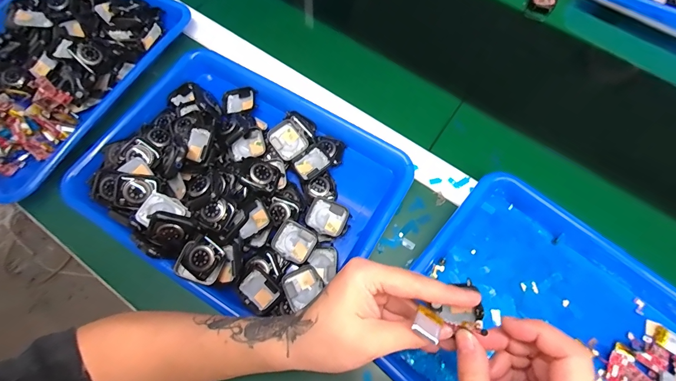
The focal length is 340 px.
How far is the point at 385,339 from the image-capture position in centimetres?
23.6

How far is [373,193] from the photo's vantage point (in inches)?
15.79

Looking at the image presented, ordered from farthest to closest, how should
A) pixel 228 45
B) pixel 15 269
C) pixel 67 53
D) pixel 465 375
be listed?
pixel 15 269
pixel 228 45
pixel 67 53
pixel 465 375

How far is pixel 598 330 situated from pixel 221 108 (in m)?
0.488

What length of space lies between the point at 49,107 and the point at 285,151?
280 millimetres

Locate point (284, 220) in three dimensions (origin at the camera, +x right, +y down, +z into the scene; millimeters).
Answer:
(-59, 33, 370)

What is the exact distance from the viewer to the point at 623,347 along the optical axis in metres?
0.335

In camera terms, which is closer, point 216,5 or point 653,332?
point 653,332

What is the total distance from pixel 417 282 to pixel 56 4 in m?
0.558

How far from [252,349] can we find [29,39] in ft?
1.645

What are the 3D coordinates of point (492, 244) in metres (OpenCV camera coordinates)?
(0.171, 0.060, 0.376)

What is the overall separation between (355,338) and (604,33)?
0.657 m

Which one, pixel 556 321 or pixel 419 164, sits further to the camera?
pixel 419 164

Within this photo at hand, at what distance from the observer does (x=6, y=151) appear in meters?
0.399

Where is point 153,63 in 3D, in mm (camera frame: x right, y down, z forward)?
(-250, -172, 461)

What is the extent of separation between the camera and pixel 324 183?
0.391 m

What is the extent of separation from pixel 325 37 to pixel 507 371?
3.024 feet

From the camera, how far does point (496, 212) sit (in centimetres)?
39.0

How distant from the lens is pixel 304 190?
394mm

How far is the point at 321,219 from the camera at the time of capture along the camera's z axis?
0.373m

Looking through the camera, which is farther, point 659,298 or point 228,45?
point 228,45

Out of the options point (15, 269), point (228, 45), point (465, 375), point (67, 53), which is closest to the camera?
point (465, 375)

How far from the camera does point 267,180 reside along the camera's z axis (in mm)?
370
